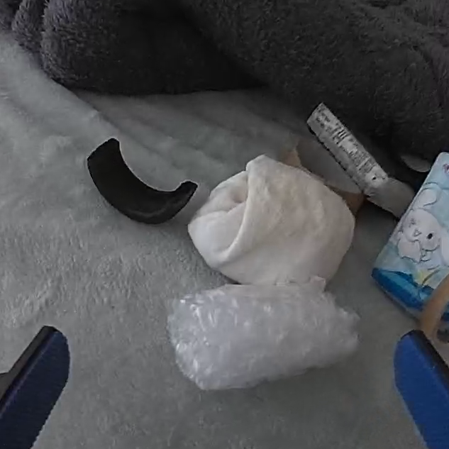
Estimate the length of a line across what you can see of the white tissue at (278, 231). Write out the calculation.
Physical span ≈ 6.5 cm
Endpoints: (214, 189), (336, 270)
Apparent span = sqrt((336 - 214)^2 + (270 - 189)^2) = 146 px
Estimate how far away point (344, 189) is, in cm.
22.7
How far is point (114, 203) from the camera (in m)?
0.202
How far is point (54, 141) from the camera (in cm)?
22.9
